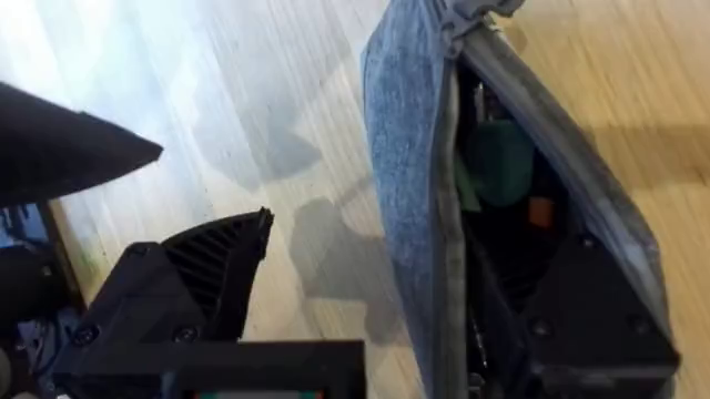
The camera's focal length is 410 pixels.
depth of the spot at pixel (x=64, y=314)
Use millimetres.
333mm
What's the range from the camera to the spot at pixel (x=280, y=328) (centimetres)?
28.9cm
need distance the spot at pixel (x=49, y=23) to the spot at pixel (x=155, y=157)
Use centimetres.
27.3cm
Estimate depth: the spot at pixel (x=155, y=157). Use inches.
6.1in
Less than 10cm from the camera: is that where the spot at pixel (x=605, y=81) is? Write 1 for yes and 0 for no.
0
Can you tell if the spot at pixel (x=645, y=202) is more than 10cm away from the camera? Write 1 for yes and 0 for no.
1
